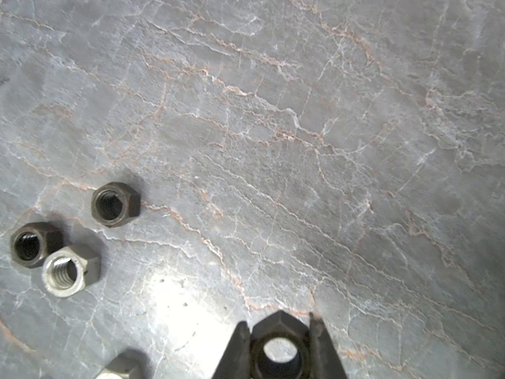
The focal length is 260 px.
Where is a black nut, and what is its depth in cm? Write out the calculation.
Location: (279, 376)
Opposite edges: (250, 353), (309, 351)
Span in pixels = sqrt((309 - 250)**2 + (353 - 351)**2) = 59 px
Physical span ~ 1.9 cm
Depth = focal length * physical span / span in pixels = 260 * 1.9 / 59 = 8.4 cm
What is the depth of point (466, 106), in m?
0.14
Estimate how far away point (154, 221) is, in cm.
14.9
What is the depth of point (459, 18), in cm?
14.4
